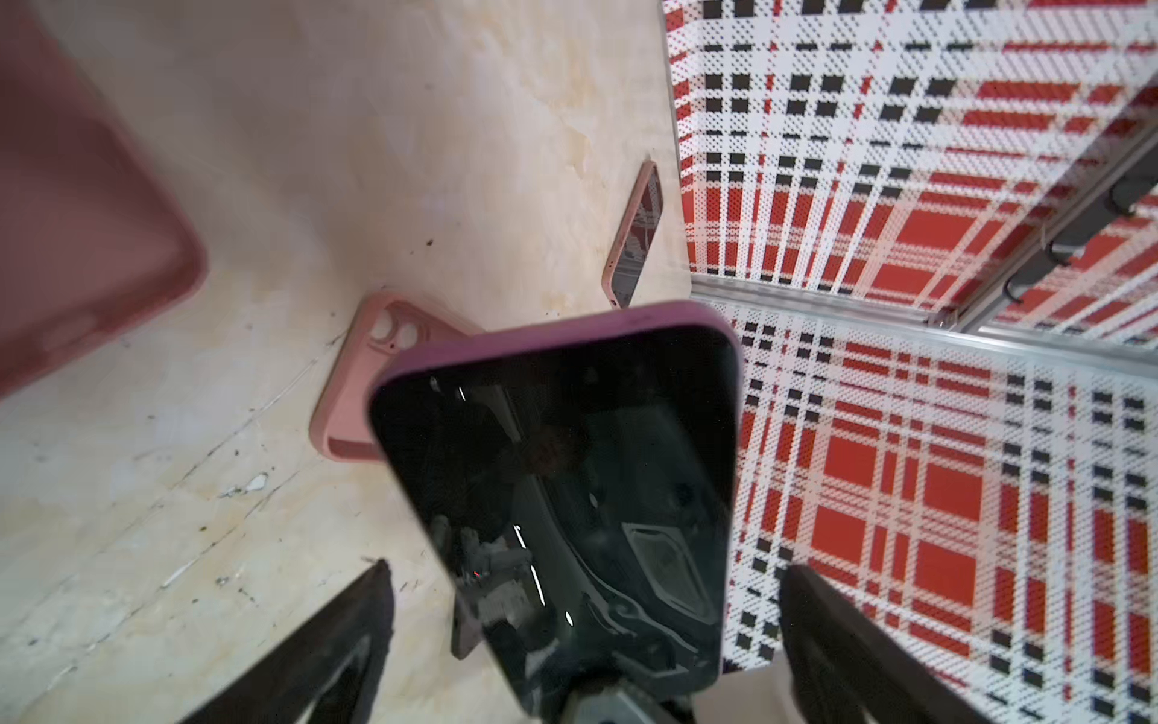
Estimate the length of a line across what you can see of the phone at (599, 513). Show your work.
Physical size ≈ 6.6 cm
Edges: (432, 542), (732, 490)
Apparent size = sqrt((732 - 432)^2 + (542 - 490)^2) = 304 px
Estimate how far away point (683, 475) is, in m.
0.087
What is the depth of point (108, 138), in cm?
10.6
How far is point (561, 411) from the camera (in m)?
0.075
